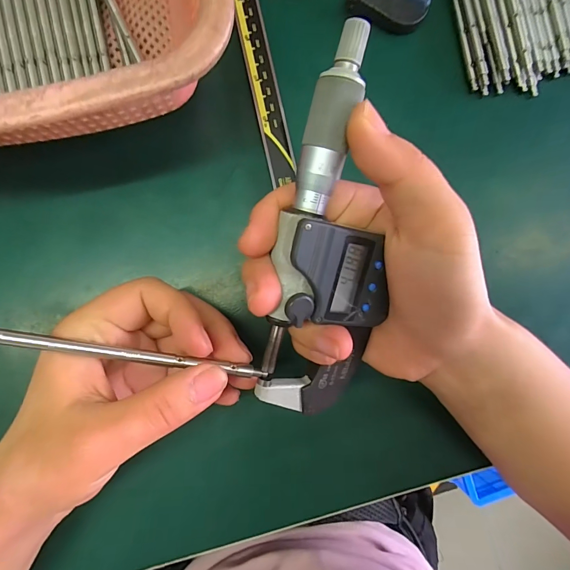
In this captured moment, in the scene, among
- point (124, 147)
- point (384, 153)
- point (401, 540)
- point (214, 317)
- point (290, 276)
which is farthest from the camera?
point (401, 540)

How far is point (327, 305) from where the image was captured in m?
0.146

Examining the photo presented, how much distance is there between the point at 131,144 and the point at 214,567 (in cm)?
31.5

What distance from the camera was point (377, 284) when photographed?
15.4 centimetres

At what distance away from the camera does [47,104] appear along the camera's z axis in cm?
13.8

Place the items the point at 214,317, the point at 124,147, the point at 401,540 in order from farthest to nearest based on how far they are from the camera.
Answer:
the point at 401,540 > the point at 124,147 > the point at 214,317

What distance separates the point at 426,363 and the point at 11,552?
192 mm

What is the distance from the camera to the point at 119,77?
0.462ft

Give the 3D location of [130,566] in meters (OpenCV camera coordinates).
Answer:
(-0.088, 0.159, 0.202)

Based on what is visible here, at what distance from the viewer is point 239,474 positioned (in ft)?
0.704

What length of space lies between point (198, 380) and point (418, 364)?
97 millimetres

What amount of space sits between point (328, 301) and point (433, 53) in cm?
19.4

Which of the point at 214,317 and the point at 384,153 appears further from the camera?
the point at 214,317

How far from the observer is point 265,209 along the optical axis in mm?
141

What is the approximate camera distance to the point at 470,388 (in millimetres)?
160

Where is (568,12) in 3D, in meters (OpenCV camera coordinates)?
(0.177, -0.170, 0.223)

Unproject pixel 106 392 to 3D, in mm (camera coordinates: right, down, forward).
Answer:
(-74, 45, 148)

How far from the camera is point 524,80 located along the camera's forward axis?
0.737ft

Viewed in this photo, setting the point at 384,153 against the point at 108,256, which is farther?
the point at 108,256

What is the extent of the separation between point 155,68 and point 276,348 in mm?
125

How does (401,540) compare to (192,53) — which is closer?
(192,53)

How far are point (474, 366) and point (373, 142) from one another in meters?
0.101

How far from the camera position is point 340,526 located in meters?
0.297
